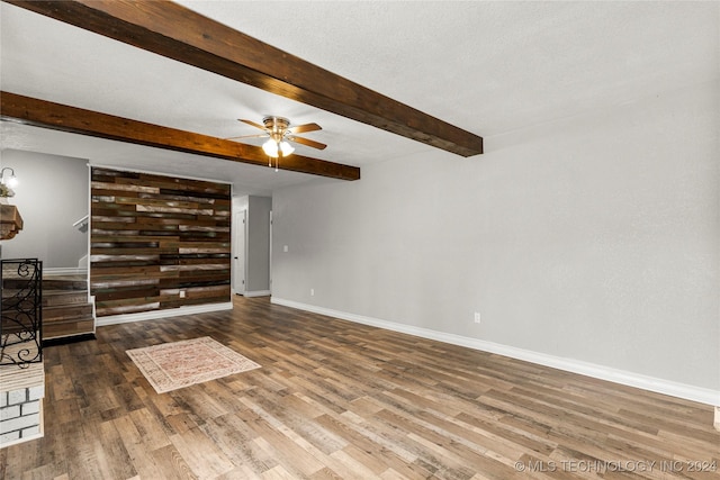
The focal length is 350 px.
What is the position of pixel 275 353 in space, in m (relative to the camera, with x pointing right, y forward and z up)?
(-1.01, 4.13, -1.35)

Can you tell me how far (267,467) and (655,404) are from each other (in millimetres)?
3045

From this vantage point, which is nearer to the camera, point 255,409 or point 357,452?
point 357,452

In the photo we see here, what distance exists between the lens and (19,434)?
2328 mm

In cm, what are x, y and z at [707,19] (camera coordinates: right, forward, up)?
(200, 201, 127)

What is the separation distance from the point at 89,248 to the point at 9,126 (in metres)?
2.22

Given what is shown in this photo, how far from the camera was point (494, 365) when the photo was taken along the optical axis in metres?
3.71

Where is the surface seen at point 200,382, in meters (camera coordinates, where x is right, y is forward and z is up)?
(-1.49, 3.27, -1.34)

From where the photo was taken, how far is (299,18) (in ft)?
6.42

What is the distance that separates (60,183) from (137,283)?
252cm

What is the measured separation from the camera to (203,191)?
21.6ft

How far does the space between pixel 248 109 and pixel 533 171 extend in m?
3.05

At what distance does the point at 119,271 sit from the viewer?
567 centimetres

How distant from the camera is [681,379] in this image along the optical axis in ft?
9.71

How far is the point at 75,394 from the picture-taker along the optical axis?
301 centimetres

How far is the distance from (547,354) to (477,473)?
2193mm

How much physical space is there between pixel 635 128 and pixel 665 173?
49 centimetres

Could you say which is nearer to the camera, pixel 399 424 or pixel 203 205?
pixel 399 424

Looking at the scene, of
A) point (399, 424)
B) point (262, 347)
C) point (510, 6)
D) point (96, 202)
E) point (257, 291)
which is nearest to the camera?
point (510, 6)

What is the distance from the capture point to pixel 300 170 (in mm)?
5090

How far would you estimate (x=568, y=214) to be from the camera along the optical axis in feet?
11.7

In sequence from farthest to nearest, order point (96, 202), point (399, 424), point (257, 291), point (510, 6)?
point (257, 291)
point (96, 202)
point (399, 424)
point (510, 6)

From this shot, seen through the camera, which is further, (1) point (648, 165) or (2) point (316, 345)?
(2) point (316, 345)
